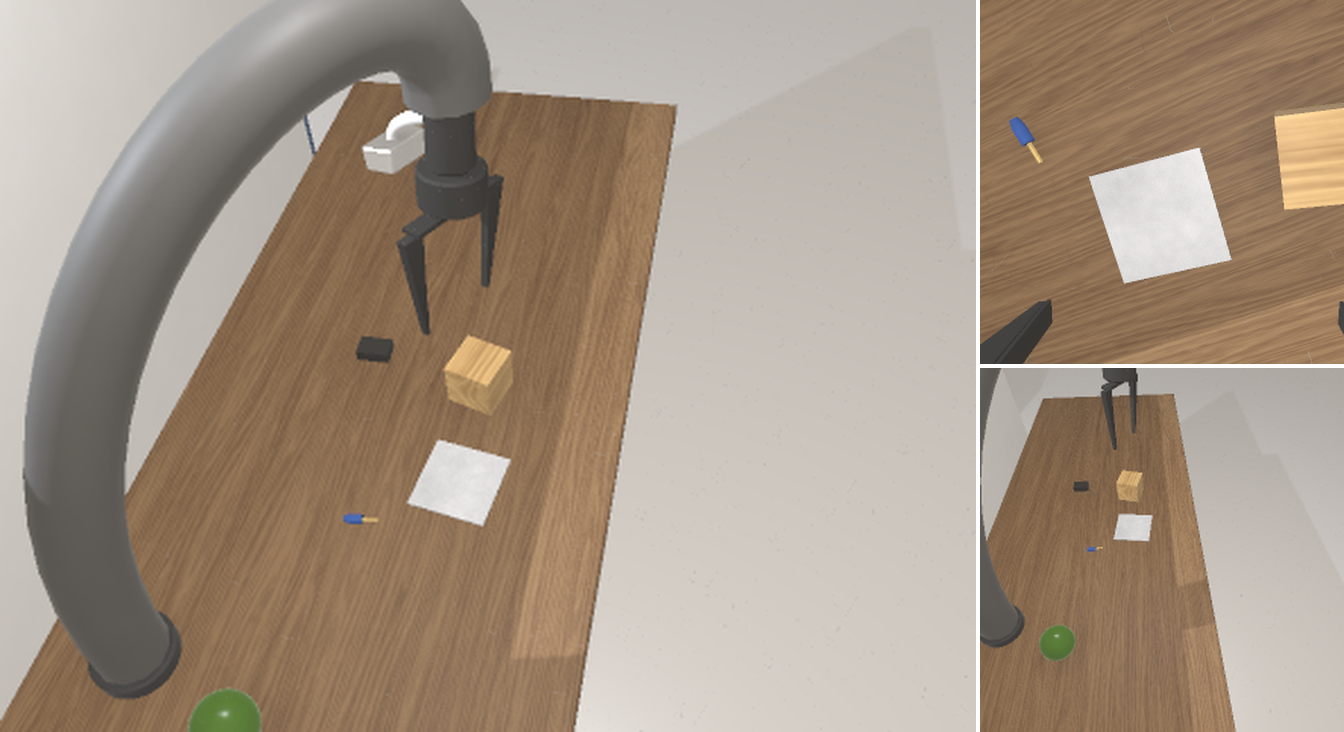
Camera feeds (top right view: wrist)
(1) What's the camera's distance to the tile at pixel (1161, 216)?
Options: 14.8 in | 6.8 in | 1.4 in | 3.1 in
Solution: 14.8 in
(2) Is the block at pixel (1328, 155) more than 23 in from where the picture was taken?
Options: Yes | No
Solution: No
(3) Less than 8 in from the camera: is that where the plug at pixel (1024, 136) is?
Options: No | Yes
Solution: No
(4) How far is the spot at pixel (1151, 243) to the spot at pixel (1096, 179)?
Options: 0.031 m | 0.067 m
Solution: 0.067 m
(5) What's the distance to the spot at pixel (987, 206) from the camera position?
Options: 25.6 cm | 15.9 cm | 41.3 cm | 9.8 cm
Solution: 41.3 cm
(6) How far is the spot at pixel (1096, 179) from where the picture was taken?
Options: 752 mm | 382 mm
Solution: 382 mm
